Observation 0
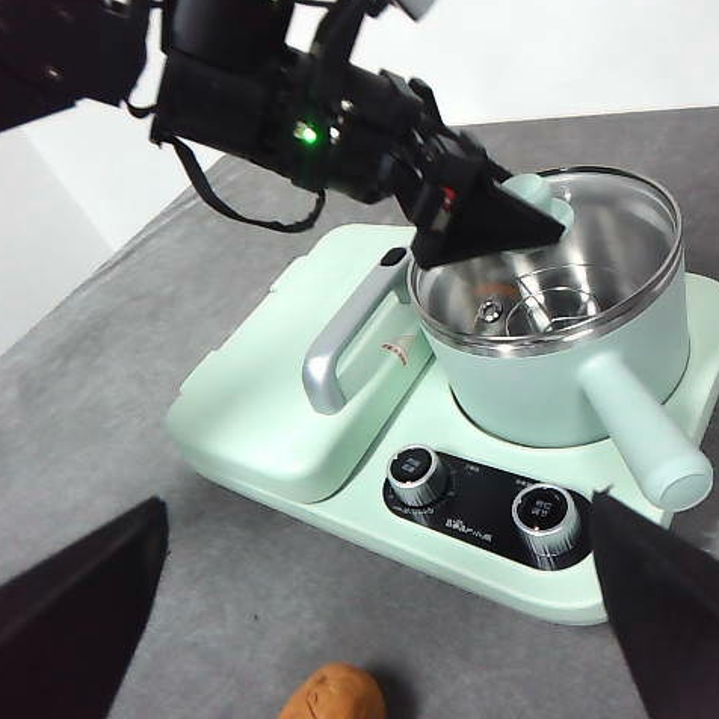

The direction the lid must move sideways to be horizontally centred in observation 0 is left.
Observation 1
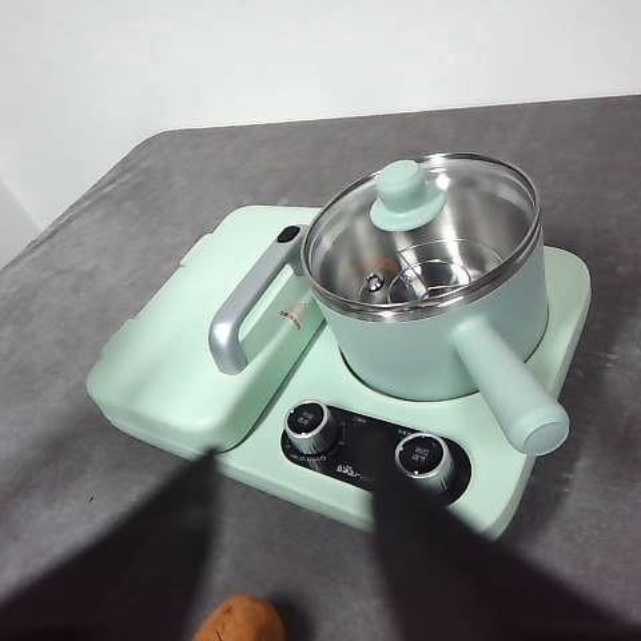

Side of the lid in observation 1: right.
